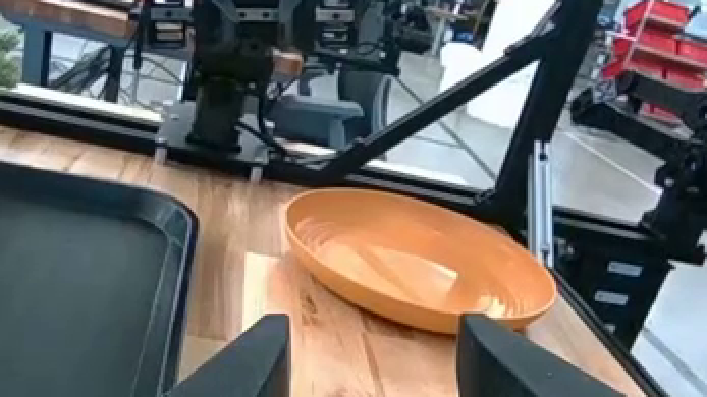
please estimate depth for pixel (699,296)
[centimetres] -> The depth is 339.9 centimetres.
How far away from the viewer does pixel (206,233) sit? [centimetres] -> That's 58.5 centimetres.
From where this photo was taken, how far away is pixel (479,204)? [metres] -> 0.822 metres or so.
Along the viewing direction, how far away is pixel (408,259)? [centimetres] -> Around 65.4 centimetres.
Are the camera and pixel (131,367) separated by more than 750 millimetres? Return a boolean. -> false
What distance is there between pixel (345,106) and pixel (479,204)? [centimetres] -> Approximately 132.4 centimetres.
